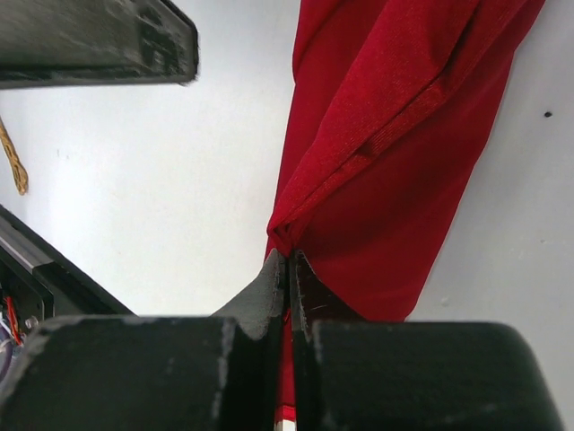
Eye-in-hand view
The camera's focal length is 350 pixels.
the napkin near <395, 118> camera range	13.6 cm
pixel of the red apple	not visible
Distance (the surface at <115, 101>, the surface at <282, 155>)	14.8 cm
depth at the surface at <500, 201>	14.2 cm
